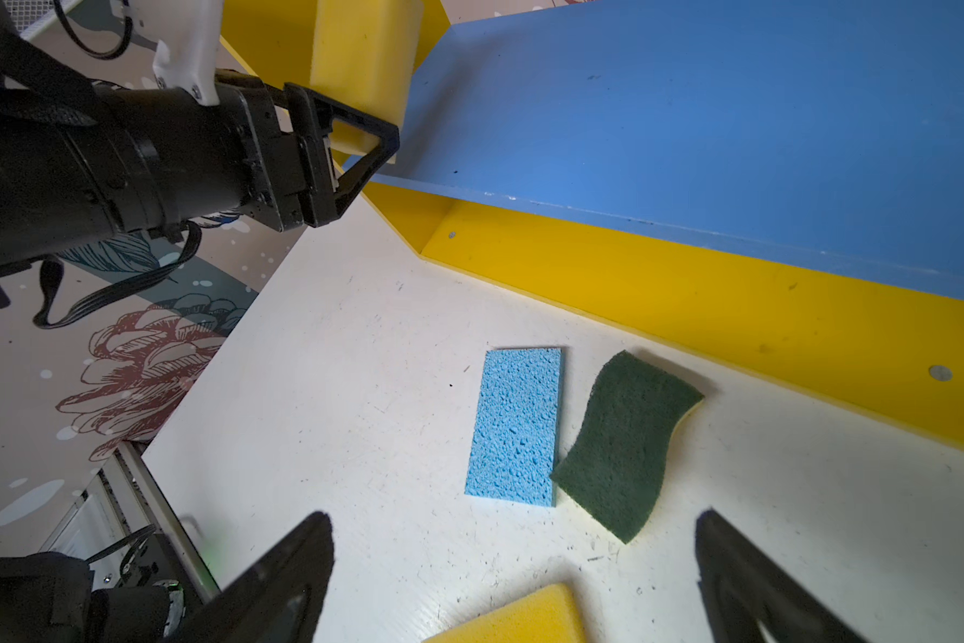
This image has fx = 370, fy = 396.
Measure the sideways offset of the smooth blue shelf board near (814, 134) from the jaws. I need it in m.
right: 0.144
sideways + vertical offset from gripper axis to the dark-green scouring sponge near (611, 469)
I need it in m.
right: 0.067 / down: 0.113
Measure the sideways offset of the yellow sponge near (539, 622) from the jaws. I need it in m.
right: 0.015
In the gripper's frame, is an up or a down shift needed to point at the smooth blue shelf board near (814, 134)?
up
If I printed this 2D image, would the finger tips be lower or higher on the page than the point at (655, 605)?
higher
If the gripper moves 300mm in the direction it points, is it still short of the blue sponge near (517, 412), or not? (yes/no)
no
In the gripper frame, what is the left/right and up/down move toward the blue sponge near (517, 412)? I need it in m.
right: 0.001 / down: 0.116
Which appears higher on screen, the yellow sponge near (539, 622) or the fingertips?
the fingertips
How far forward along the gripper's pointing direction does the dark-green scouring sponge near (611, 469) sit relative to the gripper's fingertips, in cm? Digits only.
12.5
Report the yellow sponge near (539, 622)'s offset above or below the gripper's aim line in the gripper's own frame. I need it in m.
down: 0.174
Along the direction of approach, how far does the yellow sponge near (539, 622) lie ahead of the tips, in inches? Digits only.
2.6
